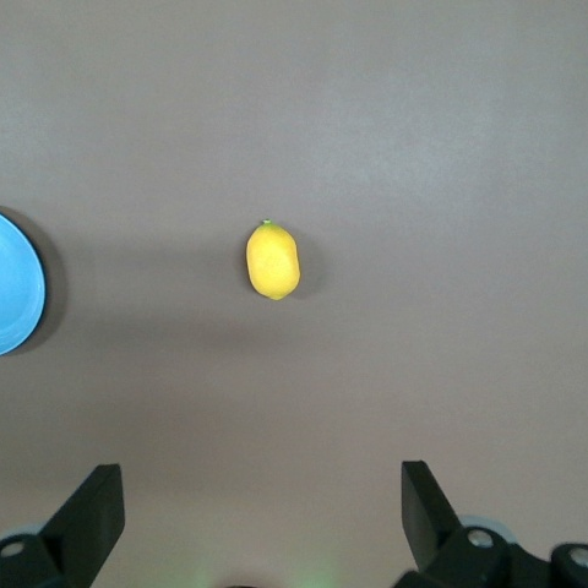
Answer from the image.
(1) Is the lemon less than 240 millimeters from where the fingers end?
(1) No
(2) Yes
Solution: 1
